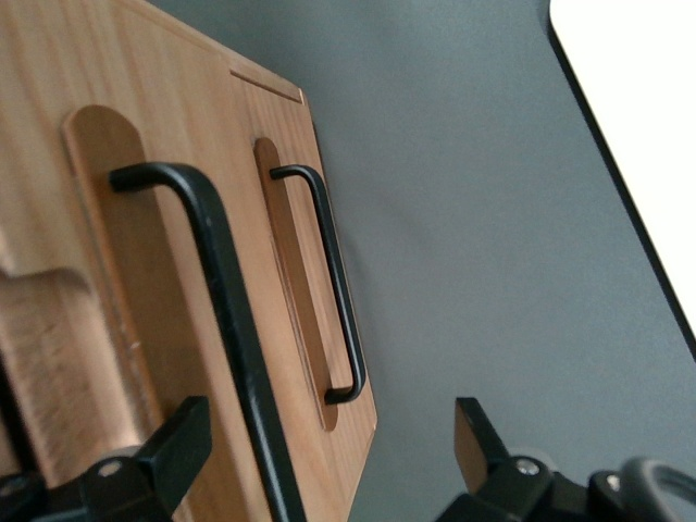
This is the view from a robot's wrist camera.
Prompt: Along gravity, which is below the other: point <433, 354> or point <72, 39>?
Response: point <433, 354>

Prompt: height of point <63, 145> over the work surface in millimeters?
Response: 286

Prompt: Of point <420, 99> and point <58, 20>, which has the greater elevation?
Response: point <58, 20>

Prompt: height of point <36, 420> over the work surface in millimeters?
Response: 318

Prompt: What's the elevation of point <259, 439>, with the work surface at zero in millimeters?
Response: 274

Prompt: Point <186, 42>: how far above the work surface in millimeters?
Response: 194

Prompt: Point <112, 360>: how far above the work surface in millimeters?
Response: 293

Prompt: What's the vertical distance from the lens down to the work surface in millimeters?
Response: 395

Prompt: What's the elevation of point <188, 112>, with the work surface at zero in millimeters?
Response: 209

